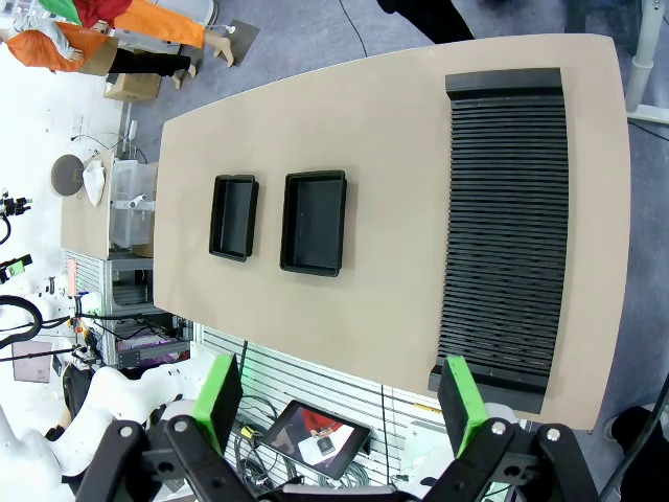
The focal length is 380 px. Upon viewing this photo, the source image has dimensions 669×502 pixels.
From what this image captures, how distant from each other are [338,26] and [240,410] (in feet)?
6.002

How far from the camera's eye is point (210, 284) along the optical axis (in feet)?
3.023

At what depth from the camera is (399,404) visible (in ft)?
2.506

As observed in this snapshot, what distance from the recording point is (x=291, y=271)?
714 mm

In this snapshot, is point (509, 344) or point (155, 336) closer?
point (509, 344)

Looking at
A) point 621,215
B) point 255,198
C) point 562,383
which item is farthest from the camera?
point 255,198

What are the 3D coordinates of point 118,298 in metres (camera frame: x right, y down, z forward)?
(-1.450, 0.254, 2.237)

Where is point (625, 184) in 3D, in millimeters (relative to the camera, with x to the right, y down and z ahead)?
(404, -105, 397)

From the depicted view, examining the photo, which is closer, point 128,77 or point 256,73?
point 256,73

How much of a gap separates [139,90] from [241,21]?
119.2cm

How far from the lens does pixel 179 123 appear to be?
1.012 m

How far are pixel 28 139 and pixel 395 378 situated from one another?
3.621 meters

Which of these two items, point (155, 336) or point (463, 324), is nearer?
point (463, 324)

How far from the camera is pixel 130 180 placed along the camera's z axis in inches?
82.23

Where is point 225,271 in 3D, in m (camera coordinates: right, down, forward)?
(-0.262, 0.025, 0.884)

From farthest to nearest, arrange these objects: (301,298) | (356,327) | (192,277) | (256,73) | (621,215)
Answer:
(256,73)
(192,277)
(301,298)
(356,327)
(621,215)

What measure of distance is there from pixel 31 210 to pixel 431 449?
3.534 metres

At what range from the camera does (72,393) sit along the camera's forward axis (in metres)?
1.686

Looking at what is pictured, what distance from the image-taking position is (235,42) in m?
2.178

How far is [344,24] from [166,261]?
1.483m

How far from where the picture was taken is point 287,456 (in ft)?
2.629

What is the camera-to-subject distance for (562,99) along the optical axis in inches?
16.68

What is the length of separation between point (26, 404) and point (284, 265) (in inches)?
124.70
